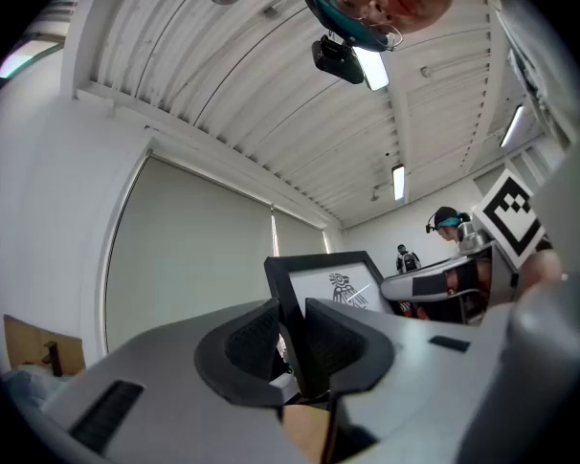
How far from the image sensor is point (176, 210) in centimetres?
118.6

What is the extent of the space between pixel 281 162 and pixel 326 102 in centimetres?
100.5

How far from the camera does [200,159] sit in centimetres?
135.8

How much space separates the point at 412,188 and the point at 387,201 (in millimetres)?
756

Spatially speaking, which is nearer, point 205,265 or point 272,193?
point 205,265

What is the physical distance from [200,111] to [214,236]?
1.37 metres

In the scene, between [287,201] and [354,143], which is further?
[287,201]

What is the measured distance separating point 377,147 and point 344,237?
2.89 m

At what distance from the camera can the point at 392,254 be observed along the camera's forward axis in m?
3.41

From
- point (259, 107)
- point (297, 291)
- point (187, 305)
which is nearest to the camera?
point (297, 291)

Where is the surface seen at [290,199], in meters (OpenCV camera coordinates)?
(0.007, -0.567, 2.474)

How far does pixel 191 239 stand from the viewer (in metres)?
1.24

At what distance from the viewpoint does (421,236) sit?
9.956 ft

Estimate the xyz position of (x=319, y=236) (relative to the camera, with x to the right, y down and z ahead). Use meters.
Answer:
(0.701, 0.117, 3.428)

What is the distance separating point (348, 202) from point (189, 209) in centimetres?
322.1

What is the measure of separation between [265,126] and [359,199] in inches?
105.96

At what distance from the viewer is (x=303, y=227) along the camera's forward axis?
2998 mm

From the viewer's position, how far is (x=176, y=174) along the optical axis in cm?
125.5

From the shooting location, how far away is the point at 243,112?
125.6 cm

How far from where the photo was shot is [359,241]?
4039mm

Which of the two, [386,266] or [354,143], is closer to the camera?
[354,143]

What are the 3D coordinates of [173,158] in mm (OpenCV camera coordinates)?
(-1250, -781, 1207)

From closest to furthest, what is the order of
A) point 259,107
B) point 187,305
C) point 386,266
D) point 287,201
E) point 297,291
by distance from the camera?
point 297,291 < point 187,305 < point 259,107 < point 287,201 < point 386,266
